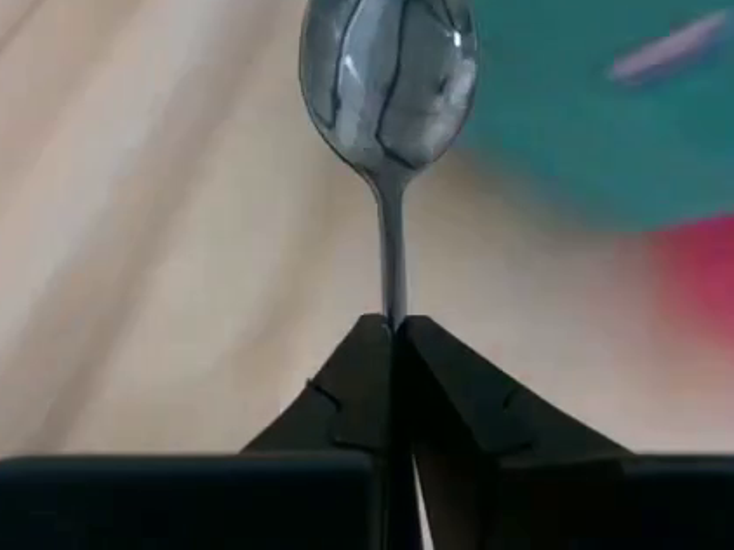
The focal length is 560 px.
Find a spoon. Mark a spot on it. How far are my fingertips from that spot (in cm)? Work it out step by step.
Where the fingertips would meet: pixel (393, 336), depth ≈ 10.9 cm
Spoon: pixel (387, 46), depth ≈ 10.4 cm
Ahead = object depth - fingertip depth = 10.4 - 10.9 = -0.5 cm
Right of the fingertips ≈ -0.2 cm
Down from the fingertips ≈ -5.4 cm
Straight-line distance = √(ahead² + right² + down²) = √((-0.5)² + (-0.2)² + (-5.4)²) = 5.4 cm
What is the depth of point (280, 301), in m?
0.174
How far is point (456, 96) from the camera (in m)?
0.107
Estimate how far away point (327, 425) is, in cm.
6.4
